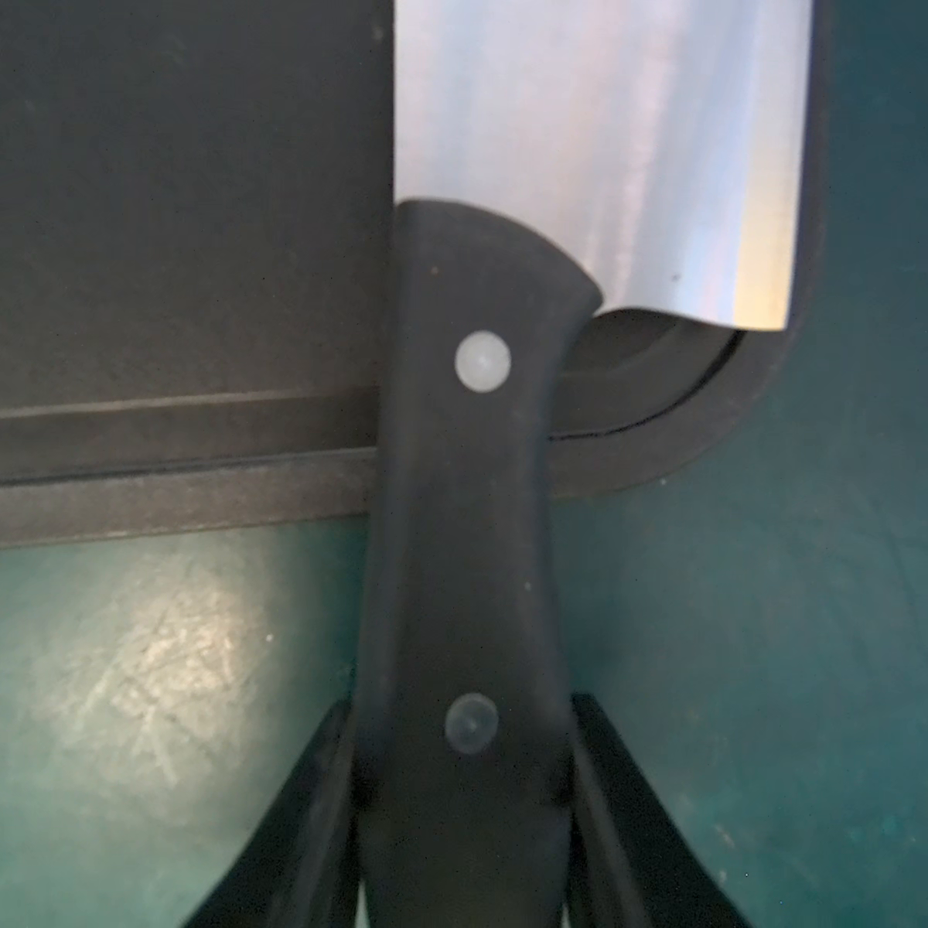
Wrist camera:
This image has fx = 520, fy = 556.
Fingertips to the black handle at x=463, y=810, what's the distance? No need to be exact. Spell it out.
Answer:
three centimetres
